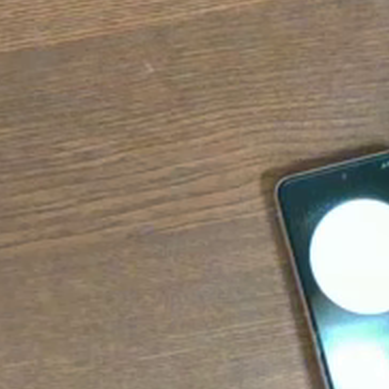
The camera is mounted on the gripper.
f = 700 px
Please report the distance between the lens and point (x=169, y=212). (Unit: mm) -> 356
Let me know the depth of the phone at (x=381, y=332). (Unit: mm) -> 355
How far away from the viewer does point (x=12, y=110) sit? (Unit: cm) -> 34.9
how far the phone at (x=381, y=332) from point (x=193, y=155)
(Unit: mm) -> 127
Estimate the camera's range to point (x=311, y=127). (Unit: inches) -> 14.5
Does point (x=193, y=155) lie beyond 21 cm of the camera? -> yes
